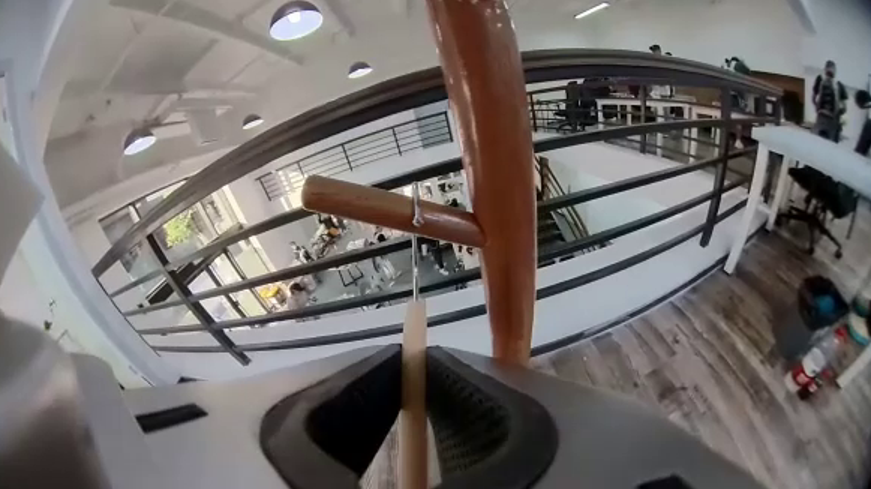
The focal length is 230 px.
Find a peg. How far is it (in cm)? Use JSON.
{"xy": [362, 201], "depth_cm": 9.2}
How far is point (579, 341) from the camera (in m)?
0.741
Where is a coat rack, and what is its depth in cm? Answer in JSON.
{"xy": [492, 138], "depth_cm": 8.7}
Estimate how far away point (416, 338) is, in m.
0.096
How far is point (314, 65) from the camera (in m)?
4.118
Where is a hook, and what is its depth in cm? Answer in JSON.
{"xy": [416, 215], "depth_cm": 9.8}
